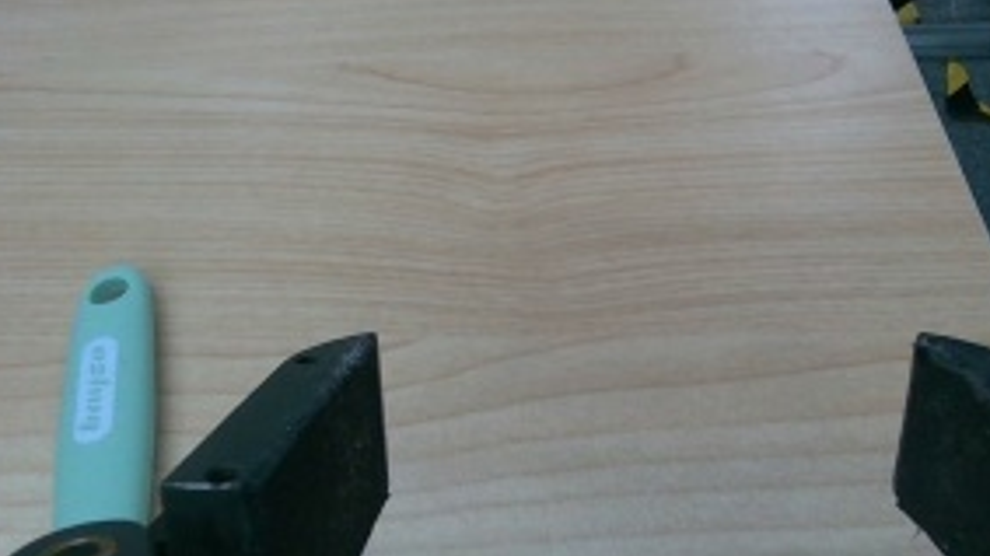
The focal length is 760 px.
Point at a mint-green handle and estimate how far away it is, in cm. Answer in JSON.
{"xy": [103, 438], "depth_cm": 13.9}
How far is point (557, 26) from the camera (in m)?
0.222
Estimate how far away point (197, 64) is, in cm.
21.8
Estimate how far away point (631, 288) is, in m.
0.165
